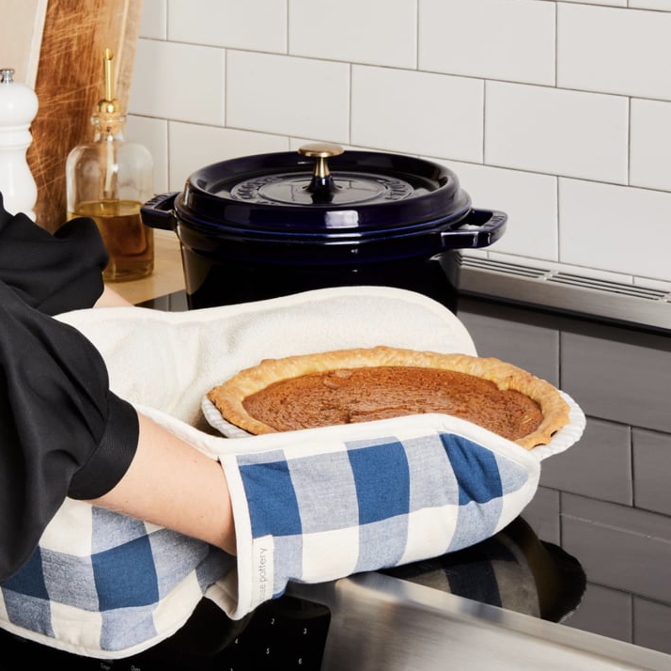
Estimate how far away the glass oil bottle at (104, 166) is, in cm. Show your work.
Endpoints: (107, 49), (111, 284)
Physical size ≈ 24.7 cm
Size in the image = √((111 - 107)² + (284 - 49)²) = 235 px
Focal length ≈ 2420 px
Distance from the camera = focal length · physical size / size in the image = 2420 · 24.7 / 235 = 254.4 cm
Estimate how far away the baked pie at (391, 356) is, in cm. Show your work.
Endpoints: (206, 394), (569, 415)
Physical size ≈ 30.7 cm
Size in the image = √((569 - 206)² + (415 - 394)²) = 364 px
Distance from the camera = focal length · physical size / size in the image = 2420 · 30.7 / 364 = 204.1 cm
